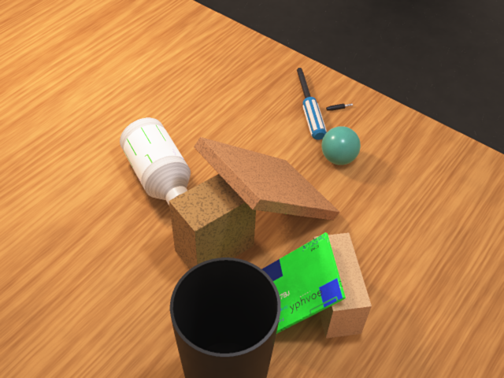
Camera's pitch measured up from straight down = 39 deg
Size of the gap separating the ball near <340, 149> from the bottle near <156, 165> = 7 inches
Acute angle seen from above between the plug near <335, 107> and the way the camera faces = 73 deg
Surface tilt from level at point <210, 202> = 0 deg
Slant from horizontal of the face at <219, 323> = 88 deg
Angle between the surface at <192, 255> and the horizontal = 90 deg
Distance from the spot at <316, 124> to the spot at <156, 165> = 10 inches
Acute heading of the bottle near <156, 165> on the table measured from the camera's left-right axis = 62 deg
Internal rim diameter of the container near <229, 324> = 4 inches
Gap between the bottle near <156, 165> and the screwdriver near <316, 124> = 8 inches
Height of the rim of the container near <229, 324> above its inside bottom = 6 inches
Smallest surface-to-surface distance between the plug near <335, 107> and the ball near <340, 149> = 3 inches
